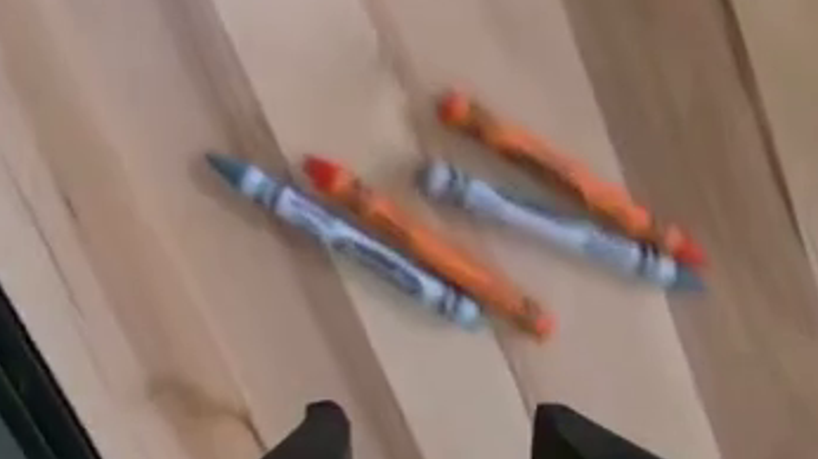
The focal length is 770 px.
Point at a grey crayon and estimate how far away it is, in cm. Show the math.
Pixel: (296, 209)
Opposite edges: (208, 156), (478, 321)
Size in the image = sqrt((478 - 208)^2 + (321 - 156)^2) = 316 px
Physical size: about 9.2 cm
Distance from the camera = focal length * physical size / size in the image = 770 * 9.2 / 316 = 22.4 cm
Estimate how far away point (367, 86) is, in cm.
21.6
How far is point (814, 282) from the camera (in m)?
0.233
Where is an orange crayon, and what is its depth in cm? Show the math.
Pixel: (448, 261)
Opposite edges: (306, 163), (549, 331)
Size in the image = sqrt((549 - 306)^2 + (331 - 163)^2) = 295 px
Physical size: about 8.8 cm
Distance from the camera = focal length * physical size / size in the image = 770 * 8.8 / 295 = 23.0 cm
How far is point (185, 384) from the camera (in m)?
0.239
